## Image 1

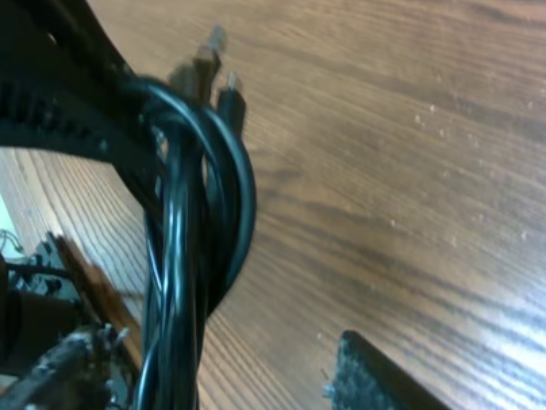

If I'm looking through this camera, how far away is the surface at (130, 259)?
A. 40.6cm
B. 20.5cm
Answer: A
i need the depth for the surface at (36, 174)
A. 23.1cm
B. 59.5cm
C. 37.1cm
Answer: B
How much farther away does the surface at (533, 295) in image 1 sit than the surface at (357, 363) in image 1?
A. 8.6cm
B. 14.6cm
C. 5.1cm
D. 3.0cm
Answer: B
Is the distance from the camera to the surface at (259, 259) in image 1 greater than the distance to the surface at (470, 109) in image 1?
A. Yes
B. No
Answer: A
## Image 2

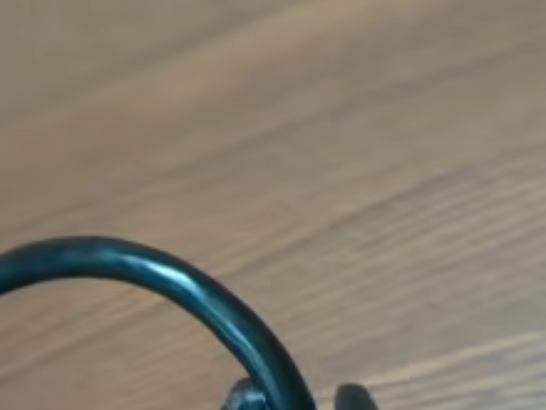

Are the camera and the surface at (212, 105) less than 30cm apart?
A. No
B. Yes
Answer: A
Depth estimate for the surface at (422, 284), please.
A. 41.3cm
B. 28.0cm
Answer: A
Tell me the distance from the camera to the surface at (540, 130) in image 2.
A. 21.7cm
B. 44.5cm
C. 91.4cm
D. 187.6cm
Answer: B
